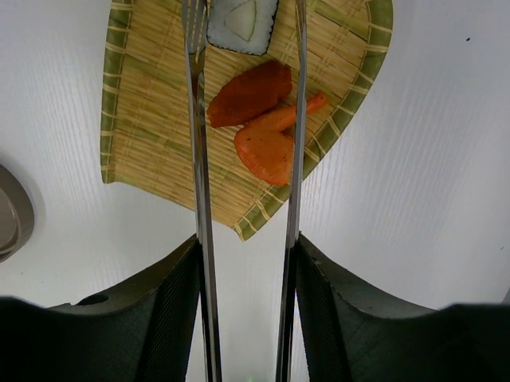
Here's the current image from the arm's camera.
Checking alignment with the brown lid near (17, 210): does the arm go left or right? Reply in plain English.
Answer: The side of the gripper that the brown lid near (17, 210) is on is the left.
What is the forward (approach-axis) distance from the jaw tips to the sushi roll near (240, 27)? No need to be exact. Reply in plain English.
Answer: Along the tool axis, the sushi roll near (240, 27) sits beyond the tool tip by 12 centimetres.
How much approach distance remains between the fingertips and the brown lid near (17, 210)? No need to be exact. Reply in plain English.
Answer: The axial distance from the jaws to the brown lid near (17, 210) is 8 centimetres.
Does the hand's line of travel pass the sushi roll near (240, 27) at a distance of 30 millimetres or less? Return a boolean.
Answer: false
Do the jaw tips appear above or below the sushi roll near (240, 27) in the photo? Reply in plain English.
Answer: In the photo, the jaw tips are below the sushi roll near (240, 27).
